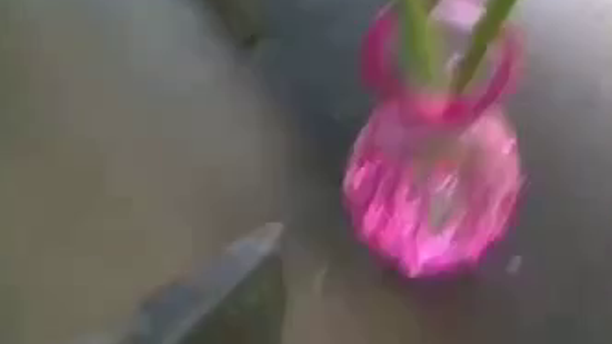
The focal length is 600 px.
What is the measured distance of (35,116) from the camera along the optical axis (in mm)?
285

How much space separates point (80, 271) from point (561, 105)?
0.680 feet

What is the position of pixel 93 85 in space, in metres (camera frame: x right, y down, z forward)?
(-0.094, -0.039, 0.287)

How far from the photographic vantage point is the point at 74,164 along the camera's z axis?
271 mm

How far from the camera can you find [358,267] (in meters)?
0.23

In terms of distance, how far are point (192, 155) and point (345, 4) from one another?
10.1cm

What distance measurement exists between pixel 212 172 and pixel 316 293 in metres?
0.07

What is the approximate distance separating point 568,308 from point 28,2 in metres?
0.29

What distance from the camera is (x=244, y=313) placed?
0.281 ft

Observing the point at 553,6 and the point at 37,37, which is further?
the point at 37,37

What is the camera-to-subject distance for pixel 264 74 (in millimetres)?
276

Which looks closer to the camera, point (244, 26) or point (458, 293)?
point (244, 26)

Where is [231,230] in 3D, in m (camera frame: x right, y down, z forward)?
(-0.028, 0.023, 0.247)

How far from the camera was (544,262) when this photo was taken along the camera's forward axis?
21.9 cm

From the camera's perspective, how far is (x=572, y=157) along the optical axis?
235mm

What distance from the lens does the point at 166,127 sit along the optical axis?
272mm

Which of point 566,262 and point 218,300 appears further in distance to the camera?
point 566,262
